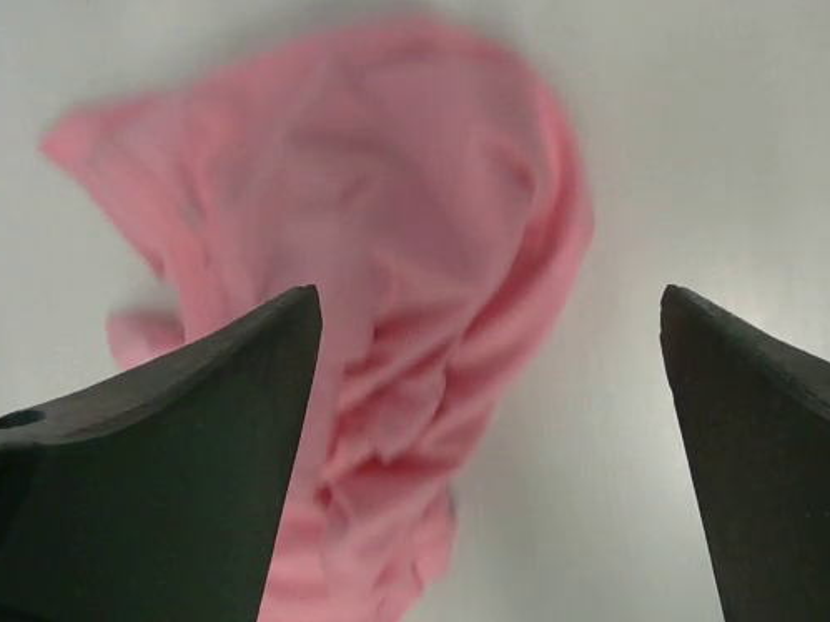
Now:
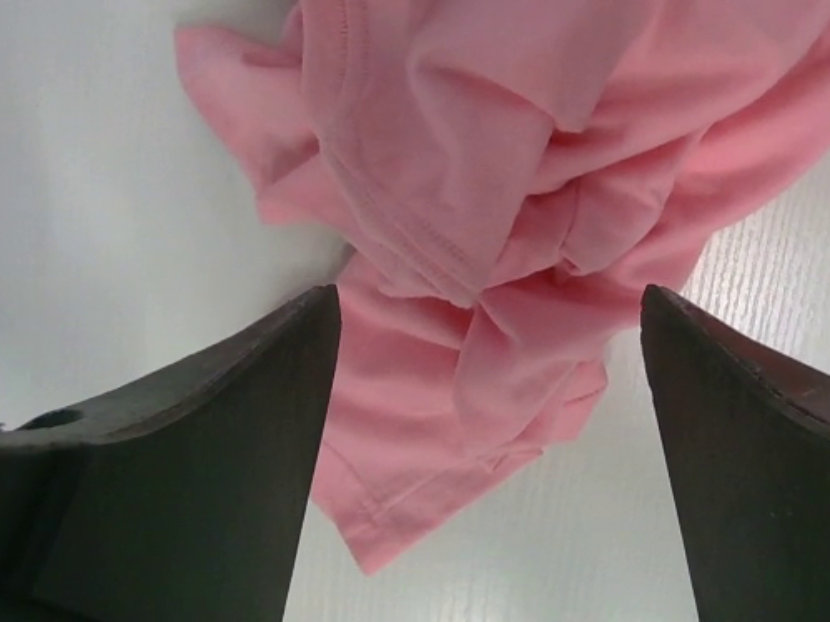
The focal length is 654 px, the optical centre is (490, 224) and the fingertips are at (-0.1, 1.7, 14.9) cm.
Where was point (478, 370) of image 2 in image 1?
[332, 539]
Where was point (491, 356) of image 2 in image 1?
[341, 527]
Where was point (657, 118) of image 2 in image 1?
[415, 339]
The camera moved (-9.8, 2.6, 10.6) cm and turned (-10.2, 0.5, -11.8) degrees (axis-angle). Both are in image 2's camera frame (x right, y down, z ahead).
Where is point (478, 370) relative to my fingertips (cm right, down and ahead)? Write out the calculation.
Same point in image 1: (332, 539)
Lens distortion: small
Corrected for the turn = (332, 539) rotated by (10.2, -0.5, 11.8) degrees = (290, 371)
Parallax in x = 290 − 478 = -188 px
Pixels from centre = 290 − 490 = -200 px
Depth = (focal length × move right − pixels from centre × move ahead) ÷ parallax = (654 × (-9.8) − (-200) × 10.6) ÷ (-188) = (-6409.2 − (-2120)) ÷ (-188) = -4289.2 ÷ (-188) = 22.8 cm
Right of the camera = (x − centre x) × depth ÷ focal length = (478 − 490) × 22.8 ÷ 654 = -0.4 cm
Down from the camera = (y − centre y) × depth ÷ focal length = (370 − 224) × 22.8 ÷ 654 = 5.1 cm
From the fingertips = (right, down, depth) − fingertips = (-0.4, 5.1, 22.8) − (-0.1, 1.7, 14.9) = (-0.3, 3.4, 7.9) cm
Would closing now pinch that exact spot? no
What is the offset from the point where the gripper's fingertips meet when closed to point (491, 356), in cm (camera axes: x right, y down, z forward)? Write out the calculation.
Same point in image 1: (341, 527)
Lens distortion: small
Corrected for the turn = (341, 527) rotated by (10.2, -0.5, 11.8) degrees = (300, 362)
Parallax in x = 300 − 491 = -191 px
Pixels from centre = 300 − 490 = -190 px
Depth = (focal length × move right − pixels from centre × move ahead) ÷ parallax = (654 × (-9.8) − (-190) × 10.6) ÷ (-191) = (-6409.2 − (-2014)) ÷ (-191) = -4395.2 ÷ (-191) = 23.0 cm
Right of the camera = (x − centre x) × depth ÷ focal length = (491 − 490) × 23.0 ÷ 654 = 0.0 cm
Down from the camera = (y − centre y) × depth ÷ focal length = (356 − 224) × 23.0 ÷ 654 = 4.6 cm
From the fingertips = (right, down, depth) − fingertips = (0.0, 4.6, 23.0) − (-0.1, 1.7, 14.9) = (0.1, 2.9, 8.1) cm
Would closing now pinch that exact spot? no
